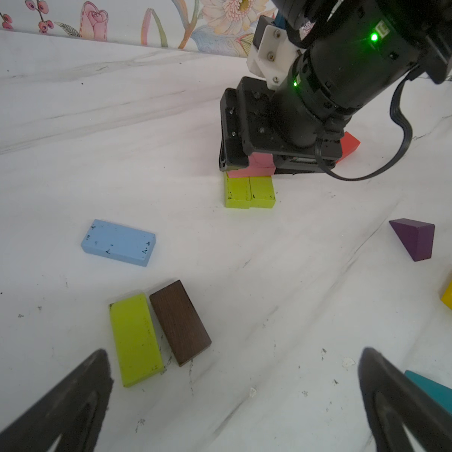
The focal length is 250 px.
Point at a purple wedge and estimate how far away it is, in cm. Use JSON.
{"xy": [415, 238], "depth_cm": 31.1}
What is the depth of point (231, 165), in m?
0.231
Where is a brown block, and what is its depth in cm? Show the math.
Location: (179, 321)
Endpoints: (161, 285), (196, 355)
Apparent size = √((196 - 161)² + (355 - 285)²) = 78 px
Real size ≈ 6.3 cm
Depth = focal length · real size / apparent size = 250 · 6.3 / 78 = 20.2 cm
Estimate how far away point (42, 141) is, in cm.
30.8
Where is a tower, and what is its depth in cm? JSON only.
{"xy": [249, 191], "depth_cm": 30.7}
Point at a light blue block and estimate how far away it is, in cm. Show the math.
Location: (117, 242)
Endpoints: (86, 234), (152, 250)
Apparent size = √((152 - 86)² + (250 - 234)²) = 68 px
Real size ≈ 6.3 cm
Depth = focal length · real size / apparent size = 250 · 6.3 / 68 = 23.2 cm
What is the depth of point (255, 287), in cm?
25.9
